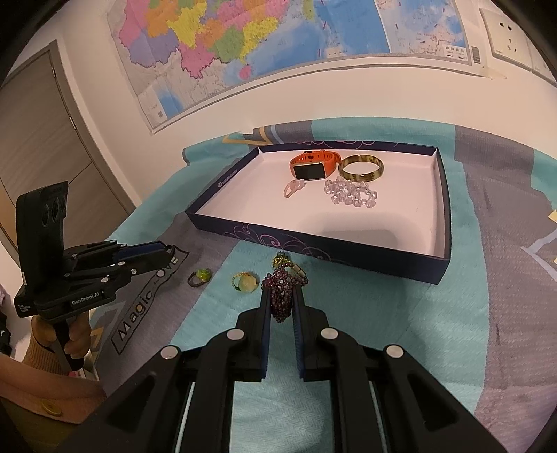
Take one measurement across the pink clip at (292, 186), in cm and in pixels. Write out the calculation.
Physical size ≈ 3.3 cm
Edges: (283, 193), (303, 179)
Size in pixels = √((303 − 283)² + (193 − 179)²) = 24 px
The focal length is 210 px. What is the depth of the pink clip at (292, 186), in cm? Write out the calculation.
Depth = focal length × physical size ÷ size in pixels = 210 × 3.3 ÷ 24 = 28.9 cm
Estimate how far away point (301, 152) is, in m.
0.323
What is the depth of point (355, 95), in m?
0.281
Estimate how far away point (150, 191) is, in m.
1.032
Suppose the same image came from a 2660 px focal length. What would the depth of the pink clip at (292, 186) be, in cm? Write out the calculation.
Depth = focal length × physical size ÷ size in pixels = 2660 × 3.3 ÷ 24 = 365.8 cm
